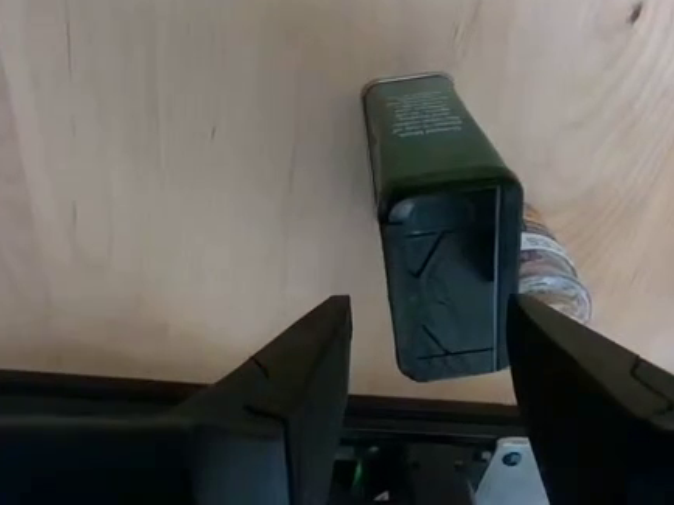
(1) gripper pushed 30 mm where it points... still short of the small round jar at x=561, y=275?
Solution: yes
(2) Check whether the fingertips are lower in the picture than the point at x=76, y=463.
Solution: no
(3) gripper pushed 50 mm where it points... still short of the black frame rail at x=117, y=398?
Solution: yes
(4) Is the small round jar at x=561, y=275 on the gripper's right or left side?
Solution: right
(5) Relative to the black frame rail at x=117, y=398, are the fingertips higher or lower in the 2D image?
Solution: higher
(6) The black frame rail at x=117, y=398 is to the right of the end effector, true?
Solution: no
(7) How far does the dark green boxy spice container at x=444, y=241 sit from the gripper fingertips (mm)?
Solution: 16
